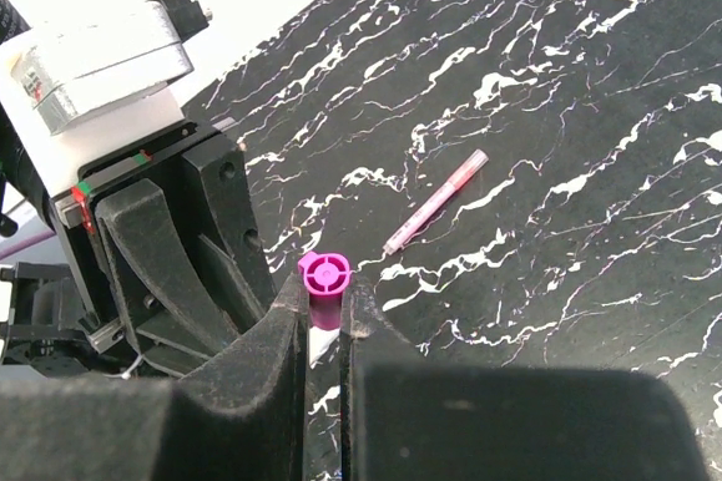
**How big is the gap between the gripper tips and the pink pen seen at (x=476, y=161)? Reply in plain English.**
roughly 34.5 cm

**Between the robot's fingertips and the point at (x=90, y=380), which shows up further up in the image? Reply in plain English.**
In the image, the robot's fingertips appear further up.

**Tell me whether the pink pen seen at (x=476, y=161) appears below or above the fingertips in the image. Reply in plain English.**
In the image, the pink pen seen at (x=476, y=161) is above the fingertips.

